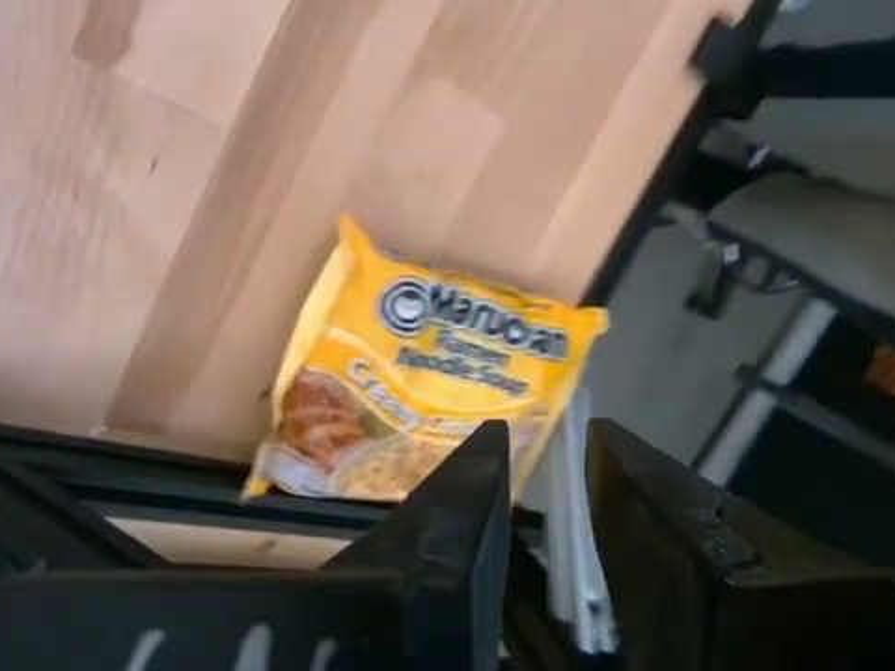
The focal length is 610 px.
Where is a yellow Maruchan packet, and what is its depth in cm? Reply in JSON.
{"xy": [424, 375], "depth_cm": 24.7}
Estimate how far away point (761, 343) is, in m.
2.01
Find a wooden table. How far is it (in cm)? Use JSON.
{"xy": [118, 170], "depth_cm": 19.2}
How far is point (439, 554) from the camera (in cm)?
5.9
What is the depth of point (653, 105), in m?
0.29
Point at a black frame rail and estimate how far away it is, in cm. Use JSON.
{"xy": [62, 468], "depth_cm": 20.5}
